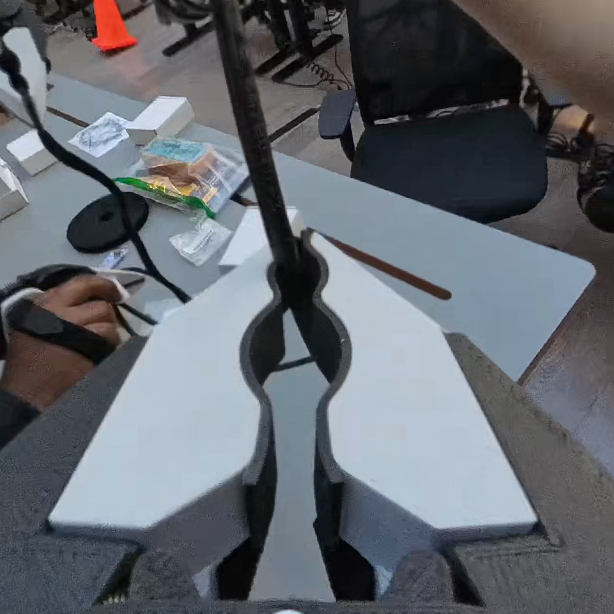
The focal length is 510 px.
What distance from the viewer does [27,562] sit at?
6.2cm

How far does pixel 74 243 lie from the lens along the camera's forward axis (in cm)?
111.6

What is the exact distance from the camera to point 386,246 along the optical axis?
0.91m

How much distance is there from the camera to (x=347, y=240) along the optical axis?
3.111 feet

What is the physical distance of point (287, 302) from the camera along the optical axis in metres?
0.13

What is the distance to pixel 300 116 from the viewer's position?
271.5 cm

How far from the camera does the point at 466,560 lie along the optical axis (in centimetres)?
6.2

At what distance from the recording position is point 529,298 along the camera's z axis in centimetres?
77.3

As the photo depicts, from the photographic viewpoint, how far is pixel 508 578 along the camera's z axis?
2.38 inches
